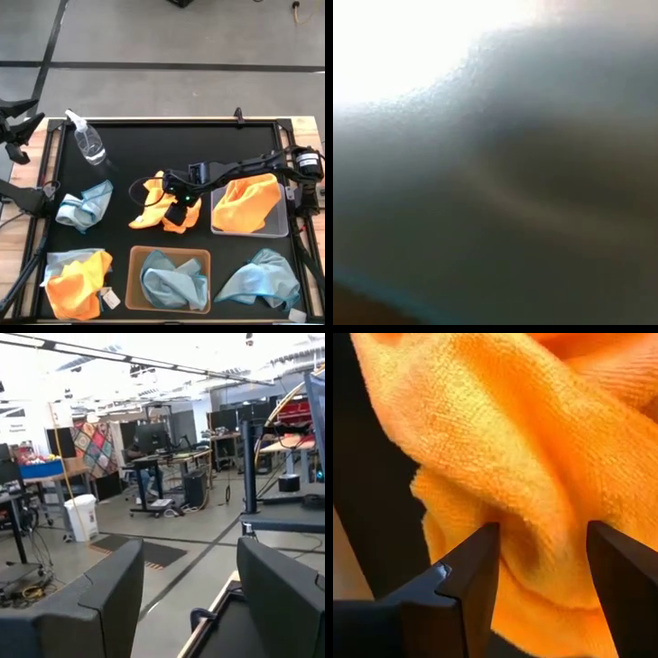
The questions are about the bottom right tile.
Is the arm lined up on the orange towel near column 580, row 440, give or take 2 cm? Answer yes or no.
no
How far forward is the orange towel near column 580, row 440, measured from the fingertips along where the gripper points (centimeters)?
about 0.6 cm
